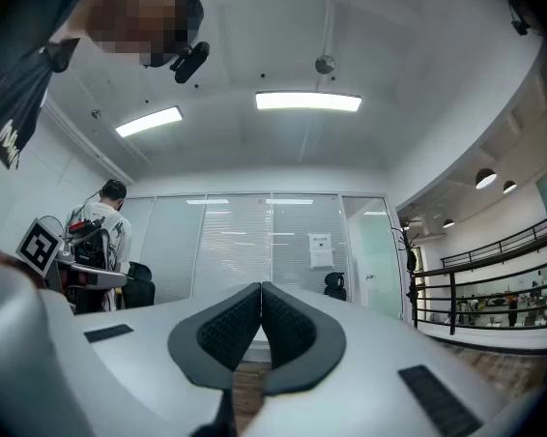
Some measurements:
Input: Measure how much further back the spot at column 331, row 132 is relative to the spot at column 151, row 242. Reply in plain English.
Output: That's about 0.45 m.
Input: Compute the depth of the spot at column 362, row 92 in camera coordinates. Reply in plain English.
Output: Approximately 1.70 m.
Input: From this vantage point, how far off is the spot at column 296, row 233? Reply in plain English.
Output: The depth is 2.05 m.
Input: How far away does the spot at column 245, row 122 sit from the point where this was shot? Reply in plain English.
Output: Looks like 2.32 m.
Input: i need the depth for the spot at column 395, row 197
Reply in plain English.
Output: Roughly 2.16 m from the viewpoint.
